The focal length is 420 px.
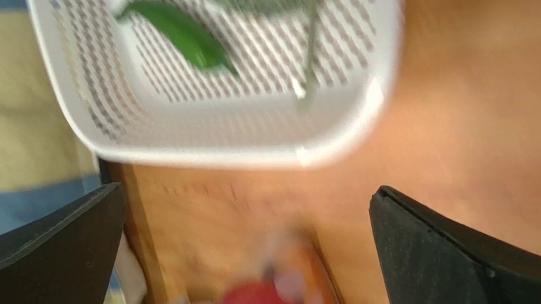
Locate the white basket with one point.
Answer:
(206,139)

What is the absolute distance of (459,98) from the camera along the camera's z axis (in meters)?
0.28

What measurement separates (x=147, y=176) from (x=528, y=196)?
1.328ft

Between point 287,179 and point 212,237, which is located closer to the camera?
point 287,179

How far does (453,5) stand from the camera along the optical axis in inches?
10.47

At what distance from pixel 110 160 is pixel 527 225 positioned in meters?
0.48

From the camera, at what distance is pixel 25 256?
0.270ft

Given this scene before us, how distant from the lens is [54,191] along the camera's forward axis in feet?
1.57

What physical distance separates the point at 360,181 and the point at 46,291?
281 mm

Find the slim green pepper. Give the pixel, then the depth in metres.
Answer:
[177,34], 0.353 metres

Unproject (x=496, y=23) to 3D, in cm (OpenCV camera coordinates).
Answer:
(13.4, -7.7, 25.6)

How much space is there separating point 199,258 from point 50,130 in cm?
23.0

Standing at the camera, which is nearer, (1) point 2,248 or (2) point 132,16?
(1) point 2,248

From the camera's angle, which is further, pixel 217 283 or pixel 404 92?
pixel 217 283

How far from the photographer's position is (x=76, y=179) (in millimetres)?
492

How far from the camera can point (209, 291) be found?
1.705 ft

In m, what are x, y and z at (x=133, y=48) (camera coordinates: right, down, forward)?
(-0.150, -0.113, 0.449)

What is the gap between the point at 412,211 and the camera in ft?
0.37

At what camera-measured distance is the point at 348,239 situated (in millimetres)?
368
